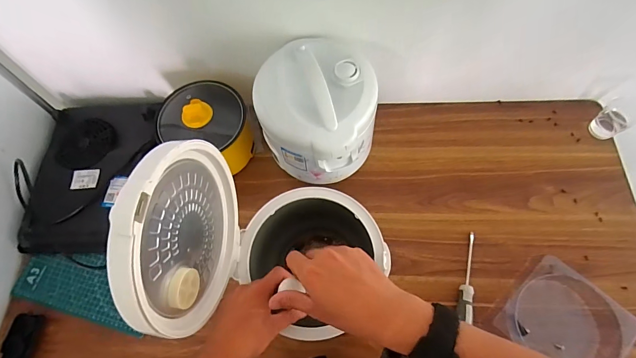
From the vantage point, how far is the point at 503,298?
0.58 meters

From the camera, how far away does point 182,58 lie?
0.68 metres

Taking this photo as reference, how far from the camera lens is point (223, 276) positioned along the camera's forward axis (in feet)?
1.44

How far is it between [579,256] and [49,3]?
106.8cm

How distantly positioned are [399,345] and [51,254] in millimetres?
720

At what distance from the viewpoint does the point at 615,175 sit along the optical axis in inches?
26.13

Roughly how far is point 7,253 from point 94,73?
1.347ft

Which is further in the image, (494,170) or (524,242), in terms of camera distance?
(494,170)

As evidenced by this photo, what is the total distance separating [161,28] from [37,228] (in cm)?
45.9

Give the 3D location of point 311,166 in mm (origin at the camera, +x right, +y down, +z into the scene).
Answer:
(-11, -22, 589)

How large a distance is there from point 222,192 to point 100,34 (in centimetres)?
49.2

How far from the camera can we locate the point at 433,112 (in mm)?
751

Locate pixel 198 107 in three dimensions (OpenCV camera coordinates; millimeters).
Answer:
(-216, -130, 608)

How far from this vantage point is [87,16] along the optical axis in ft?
2.10

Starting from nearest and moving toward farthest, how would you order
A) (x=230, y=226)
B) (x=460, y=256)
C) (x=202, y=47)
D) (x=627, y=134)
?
(x=230, y=226)
(x=460, y=256)
(x=202, y=47)
(x=627, y=134)

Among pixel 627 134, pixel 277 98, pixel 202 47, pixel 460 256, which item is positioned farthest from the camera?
pixel 627 134

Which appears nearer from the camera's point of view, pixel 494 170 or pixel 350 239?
pixel 350 239

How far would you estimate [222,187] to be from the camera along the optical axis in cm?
44.5

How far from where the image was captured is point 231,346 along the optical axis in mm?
357

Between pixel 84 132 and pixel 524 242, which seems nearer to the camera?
pixel 524 242

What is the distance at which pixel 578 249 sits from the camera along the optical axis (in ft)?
2.03

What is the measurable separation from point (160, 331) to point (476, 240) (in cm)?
55.5

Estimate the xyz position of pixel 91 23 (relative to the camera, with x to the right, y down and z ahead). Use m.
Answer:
(-0.440, -0.302, 0.651)
